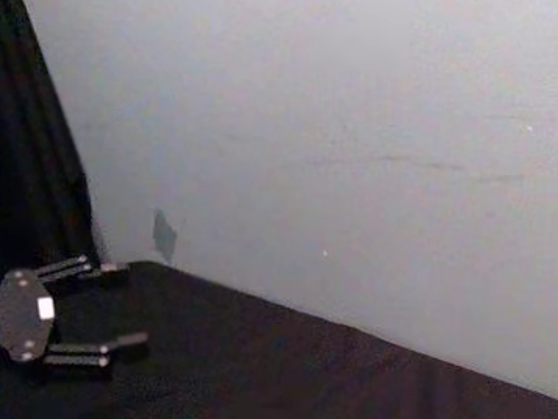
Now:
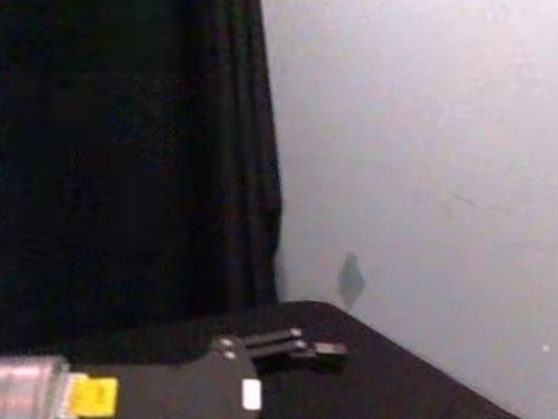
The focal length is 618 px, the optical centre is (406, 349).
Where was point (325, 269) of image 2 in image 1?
[140, 230]
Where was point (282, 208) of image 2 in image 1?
[85, 179]
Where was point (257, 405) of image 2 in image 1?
[51, 314]
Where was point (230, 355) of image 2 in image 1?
[23, 283]
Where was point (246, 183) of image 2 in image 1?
[42, 158]
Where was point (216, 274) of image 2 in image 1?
[31, 252]
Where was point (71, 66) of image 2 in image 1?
out of view
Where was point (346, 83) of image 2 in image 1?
[115, 46]
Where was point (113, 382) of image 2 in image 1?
out of view
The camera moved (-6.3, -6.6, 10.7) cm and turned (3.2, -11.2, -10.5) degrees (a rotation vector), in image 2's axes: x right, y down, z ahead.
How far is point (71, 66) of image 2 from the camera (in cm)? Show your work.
In image 1: out of view, so can't triangulate
Depth by eye ≈ 76.7 cm
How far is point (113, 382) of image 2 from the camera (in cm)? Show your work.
In image 1: out of view, so can't triangulate
Depth by eye ≈ 31.5 cm
